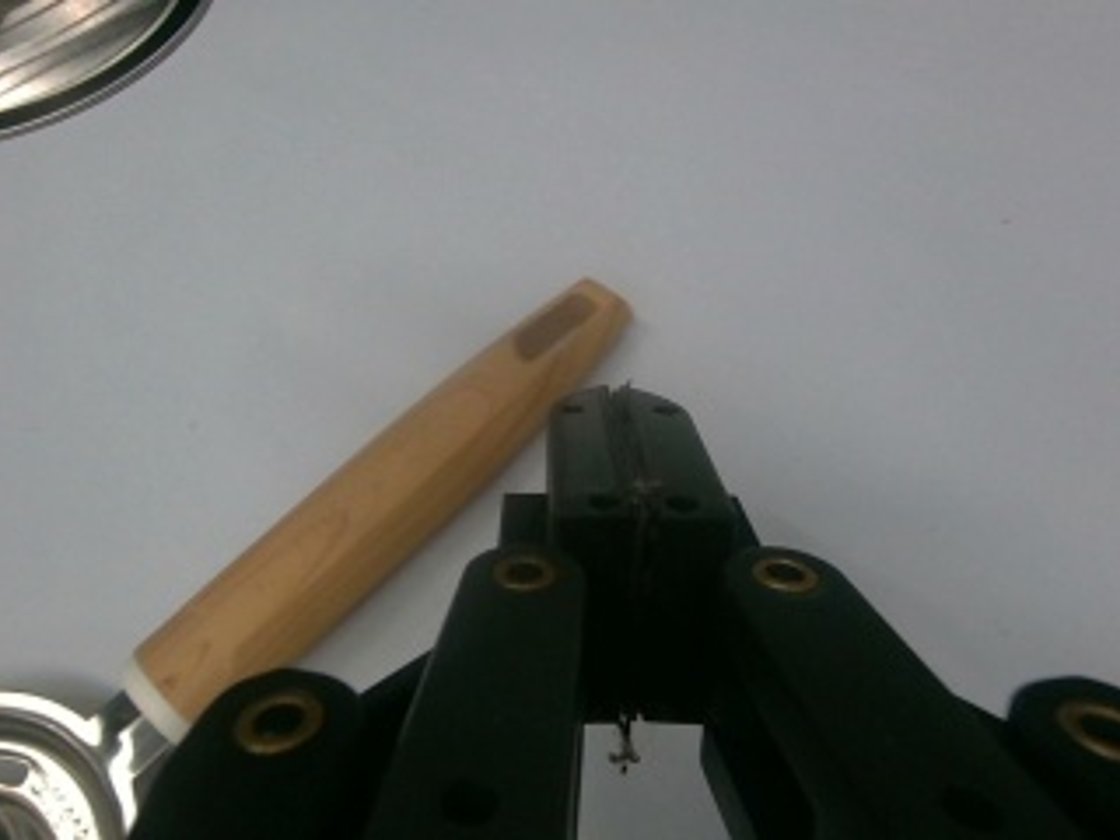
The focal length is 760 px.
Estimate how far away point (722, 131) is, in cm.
21.1
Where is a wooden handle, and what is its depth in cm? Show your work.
Location: (337, 544)
Endpoints: (147, 715), (614, 298)
Size in the image = √((614 - 147)² + (715 - 298)²) = 626 px
Real size ≈ 12.0 cm
Depth = focal length × real size / size in the image = 760 × 12.0 / 626 = 14.6 cm
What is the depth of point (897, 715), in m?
0.054
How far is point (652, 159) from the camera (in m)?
0.207
